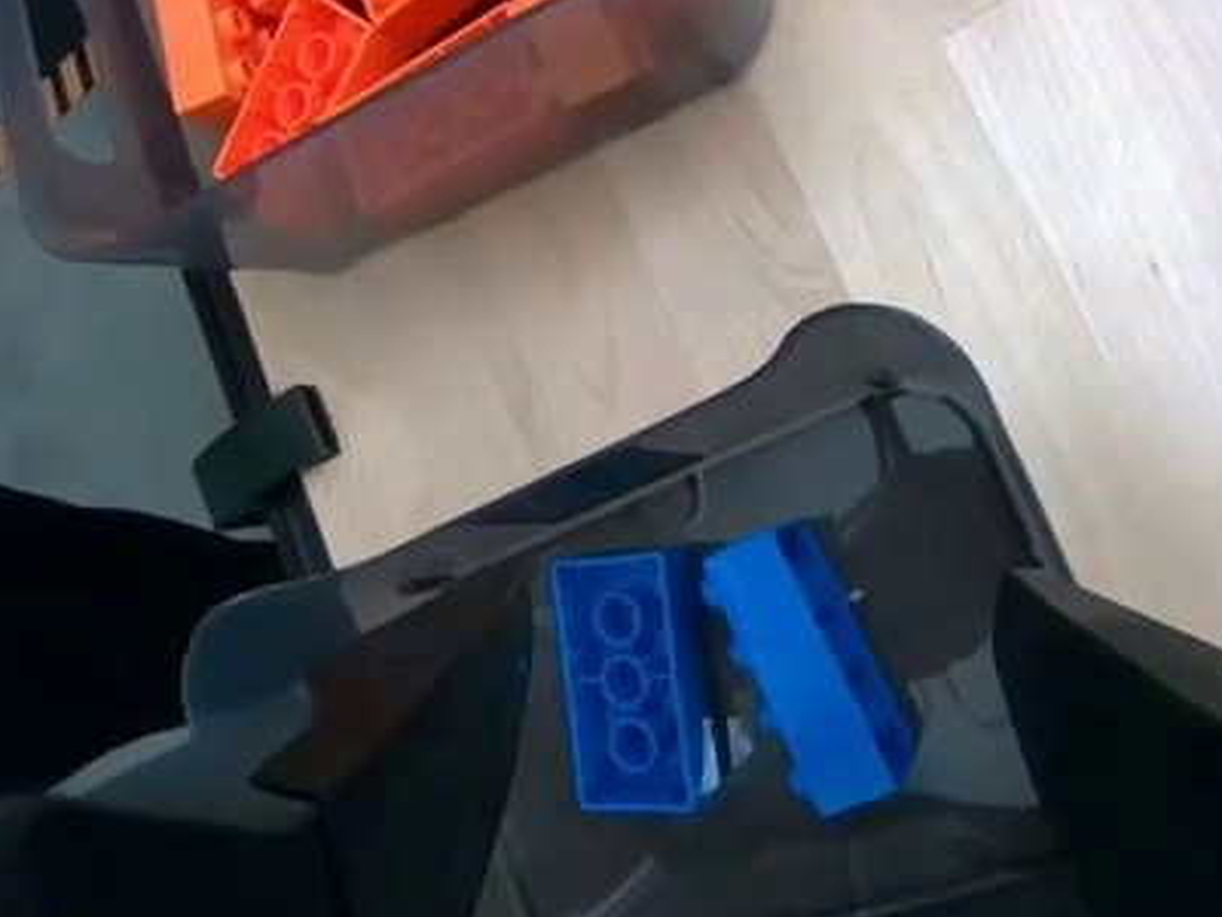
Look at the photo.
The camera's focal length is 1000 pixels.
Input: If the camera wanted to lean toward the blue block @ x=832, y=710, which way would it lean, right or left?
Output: right
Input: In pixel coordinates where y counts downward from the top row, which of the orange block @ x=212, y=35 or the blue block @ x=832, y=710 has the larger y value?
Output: the blue block
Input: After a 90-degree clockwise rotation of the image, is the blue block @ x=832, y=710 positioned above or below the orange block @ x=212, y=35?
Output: below
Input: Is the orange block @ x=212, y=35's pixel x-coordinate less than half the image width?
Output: yes
